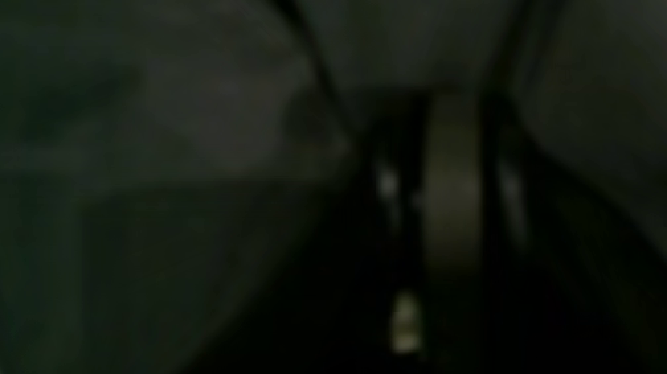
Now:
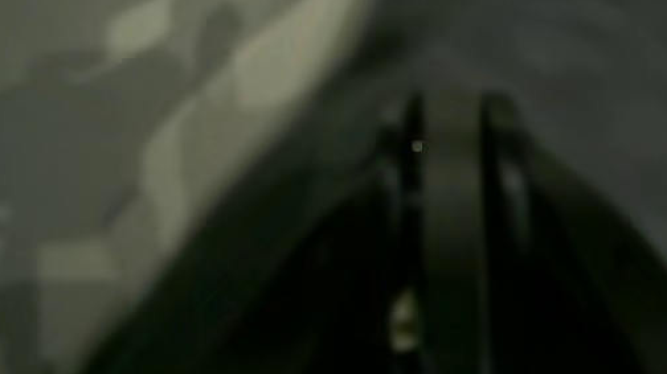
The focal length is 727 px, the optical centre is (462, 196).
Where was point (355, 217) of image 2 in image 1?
on the gripper
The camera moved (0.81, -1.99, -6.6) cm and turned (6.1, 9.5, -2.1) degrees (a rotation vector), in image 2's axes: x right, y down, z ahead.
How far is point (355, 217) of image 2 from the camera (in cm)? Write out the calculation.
In image 1: it moves with the camera, so can't triangulate
Depth by eye ~ 8.7 cm
